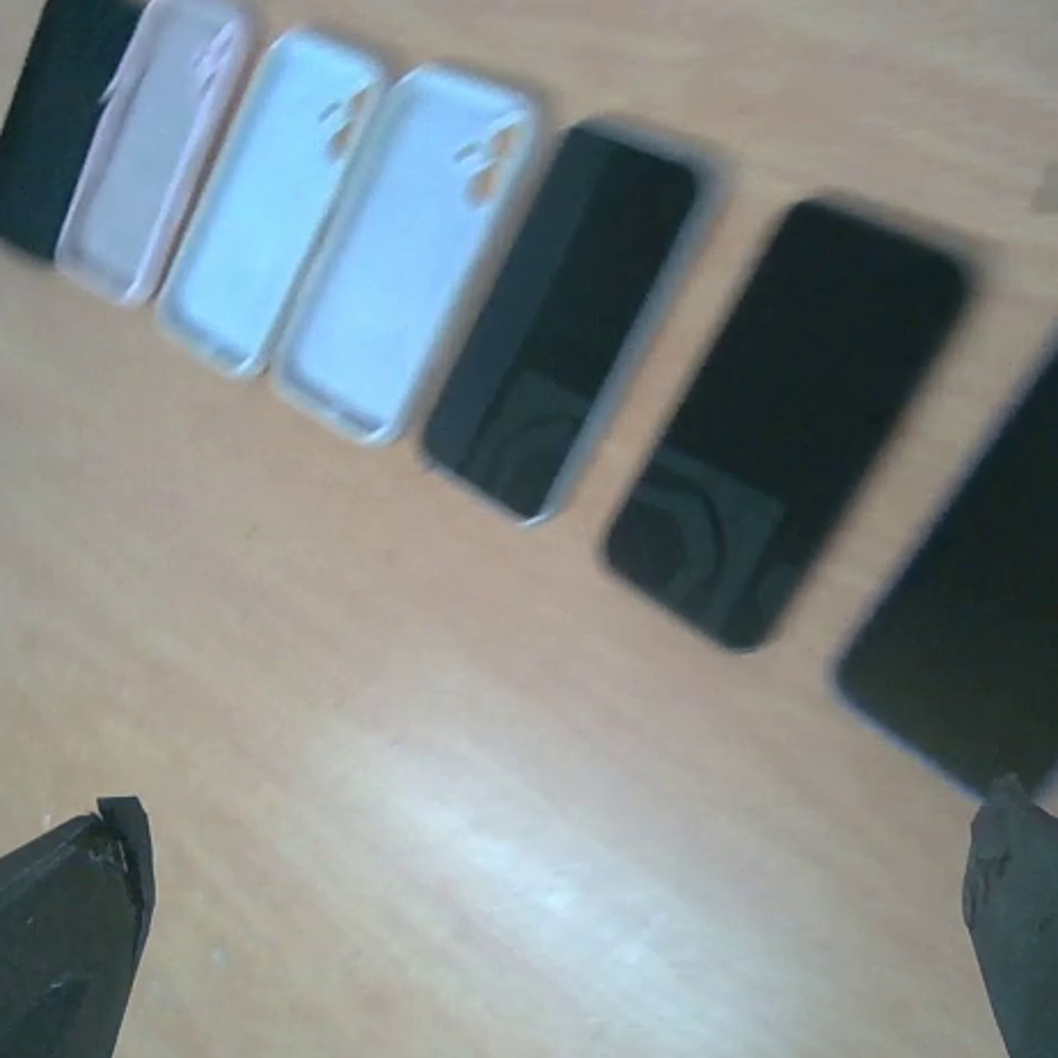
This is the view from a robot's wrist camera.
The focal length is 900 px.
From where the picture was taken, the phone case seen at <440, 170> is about 37.7 centimeters away.
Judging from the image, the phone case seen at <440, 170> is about 15.7 centimeters long.
